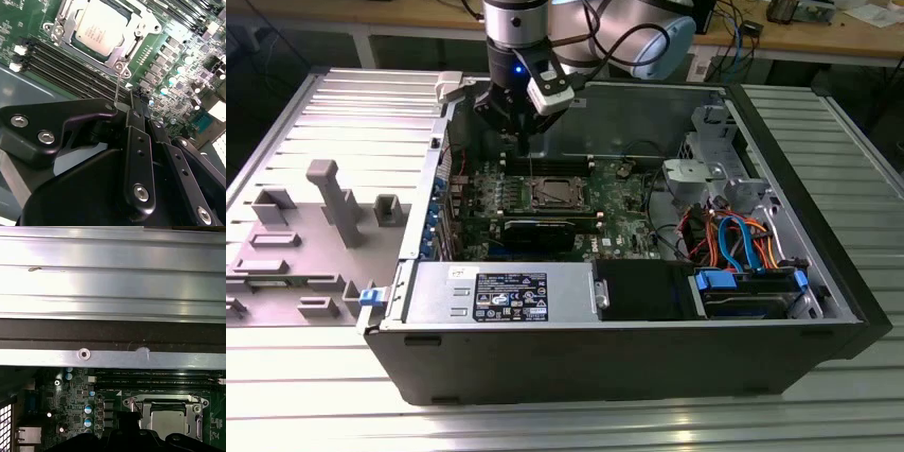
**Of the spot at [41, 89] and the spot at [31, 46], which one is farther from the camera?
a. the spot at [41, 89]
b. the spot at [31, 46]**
a. the spot at [41, 89]

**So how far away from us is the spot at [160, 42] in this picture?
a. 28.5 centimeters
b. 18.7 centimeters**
b. 18.7 centimeters

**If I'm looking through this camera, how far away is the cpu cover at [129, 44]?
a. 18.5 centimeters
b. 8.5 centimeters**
a. 18.5 centimeters

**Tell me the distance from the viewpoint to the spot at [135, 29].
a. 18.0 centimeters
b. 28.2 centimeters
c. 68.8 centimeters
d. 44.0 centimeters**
a. 18.0 centimeters

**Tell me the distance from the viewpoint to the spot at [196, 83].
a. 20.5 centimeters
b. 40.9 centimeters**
a. 20.5 centimeters

